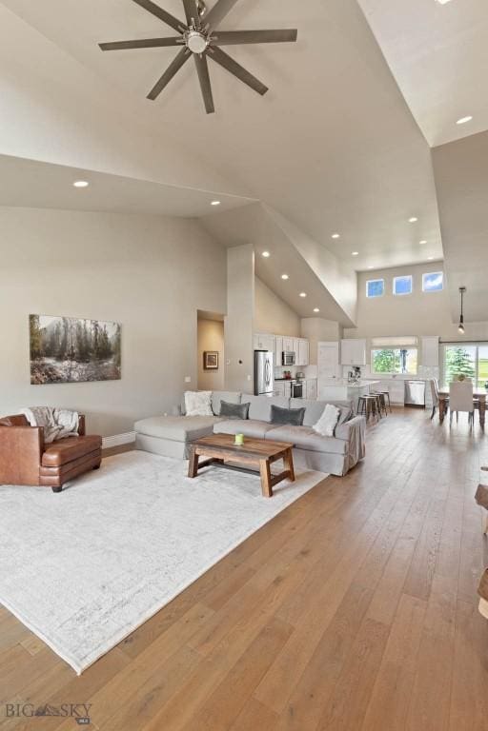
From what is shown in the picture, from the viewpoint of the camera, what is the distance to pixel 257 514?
329 centimetres

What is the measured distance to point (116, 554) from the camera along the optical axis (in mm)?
2613

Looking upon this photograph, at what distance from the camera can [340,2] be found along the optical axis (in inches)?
109

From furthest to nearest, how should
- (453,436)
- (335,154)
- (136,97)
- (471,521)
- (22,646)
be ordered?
1. (453,436)
2. (335,154)
3. (136,97)
4. (471,521)
5. (22,646)

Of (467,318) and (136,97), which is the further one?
(467,318)

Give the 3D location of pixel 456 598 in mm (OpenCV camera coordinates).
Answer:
(1313, 1443, 2162)

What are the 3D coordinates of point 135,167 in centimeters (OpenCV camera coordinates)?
(-140, -256, 452)

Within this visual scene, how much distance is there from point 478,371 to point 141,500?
10568 millimetres

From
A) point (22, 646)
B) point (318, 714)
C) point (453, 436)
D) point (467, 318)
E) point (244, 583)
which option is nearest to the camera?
point (318, 714)

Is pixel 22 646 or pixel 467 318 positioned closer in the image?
pixel 22 646

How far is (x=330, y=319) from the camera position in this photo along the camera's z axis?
11898 millimetres

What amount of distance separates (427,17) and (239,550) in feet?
14.3

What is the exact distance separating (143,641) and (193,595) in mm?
408

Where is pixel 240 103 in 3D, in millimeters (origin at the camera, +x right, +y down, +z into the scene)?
(-39, -3037, 4039)

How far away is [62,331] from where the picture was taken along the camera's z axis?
17.2ft

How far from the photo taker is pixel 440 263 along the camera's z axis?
10.6 metres

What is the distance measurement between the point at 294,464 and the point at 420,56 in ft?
14.8

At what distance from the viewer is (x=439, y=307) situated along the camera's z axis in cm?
1074

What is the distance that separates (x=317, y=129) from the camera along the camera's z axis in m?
4.45

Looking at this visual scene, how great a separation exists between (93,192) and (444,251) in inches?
256

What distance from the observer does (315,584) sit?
228 centimetres

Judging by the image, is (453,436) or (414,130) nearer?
(414,130)

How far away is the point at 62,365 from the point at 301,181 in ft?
15.9
